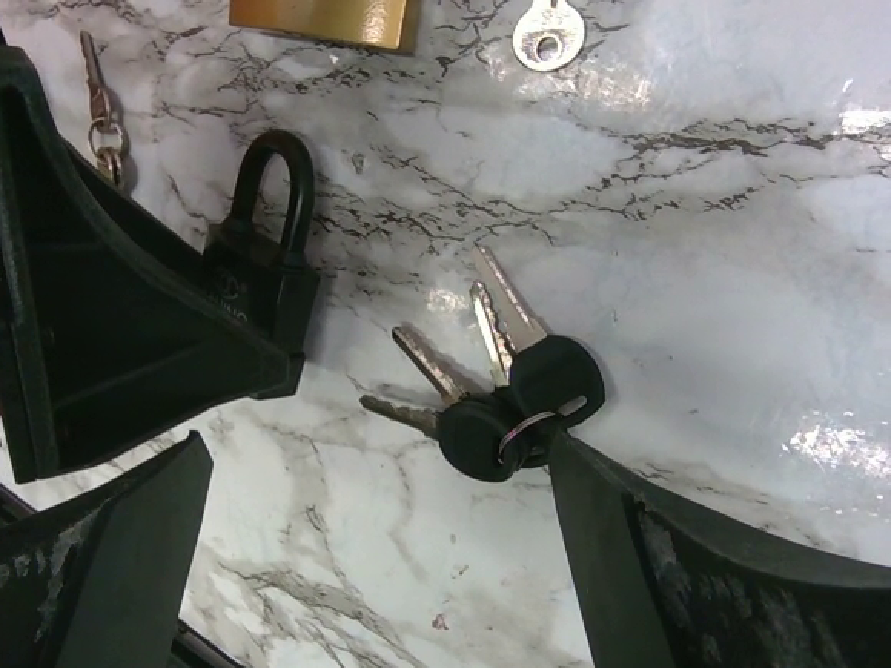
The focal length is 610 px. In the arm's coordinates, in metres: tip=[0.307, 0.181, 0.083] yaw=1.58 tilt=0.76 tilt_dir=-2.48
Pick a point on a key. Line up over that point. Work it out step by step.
Key: pixel (550, 31)
Going straight down, the gripper lands at: (483, 379)
Offset right in the image ≈ 0.017 m
Offset up in the image ≈ 0.104 m
Image right, in the arm's axes = (cos(yaw), sin(yaw)) = (cos(1.58), sin(1.58)) = (-0.009, 1.000)
Image up, in the arm's axes = (-sin(yaw), cos(yaw)) = (-1.000, -0.009)
Move = offset right × image right + offset up × image up = 0.017 × (-0.009, 1.000) + 0.104 × (-1.000, -0.009) = (-0.104, 0.016) m
Target = tip + move = (0.307, 0.181) + (-0.104, 0.016) = (0.203, 0.197) m
Distance to move = √((-0.104)² + 0.016²) = 0.105 m
Already lined up (within 0.02 m)? 0.105 ≥ 0.02, so no
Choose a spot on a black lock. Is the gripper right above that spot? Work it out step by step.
Black lock: pixel (261, 277)
Going straight down, the gripper lands at: (483, 379)
Offset right in the image ≈ -0.073 m
Offset up in the image ≈ 0.034 m
Image right, in the arm's axes = (cos(yaw), sin(yaw)) = (cos(1.58), sin(1.58)) = (-0.009, 1.000)
Image up, in the arm's axes = (-sin(yaw), cos(yaw)) = (-1.000, -0.009)
Move = offset right × image right + offset up × image up = -0.073 × (-0.009, 1.000) + 0.034 × (-1.000, -0.009) = (-0.033, -0.073) m
Target = tip + move = (0.307, 0.181) + (-0.033, -0.073) = (0.274, 0.108) m
Distance to move = √((-0.033)² + (-0.073)²) = 0.080 m
Lined up (within 0.02 m)? 0.080 ≥ 0.02, so no
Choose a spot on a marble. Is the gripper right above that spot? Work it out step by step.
Marble: pixel (678, 192)
Going straight down, the gripper lands at: (483, 379)
Offset right in the image ≈ 0.054 m
Offset up in the image ≈ 0.061 m
Image right, in the arm's axes = (cos(yaw), sin(yaw)) = (cos(1.58), sin(1.58)) = (-0.009, 1.000)
Image up, in the arm's axes = (-sin(yaw), cos(yaw)) = (-1.000, -0.009)
Move = offset right × image right + offset up × image up = 0.054 × (-0.009, 1.000) + 0.061 × (-1.000, -0.009) = (-0.061, 0.053) m
Target = tip + move = (0.307, 0.181) + (-0.061, 0.053) = (0.246, 0.234) m
Distance to move = √((-0.061)² + 0.053²) = 0.081 m
Lined up (within 0.02 m)? 0.081 ≥ 0.02, so no
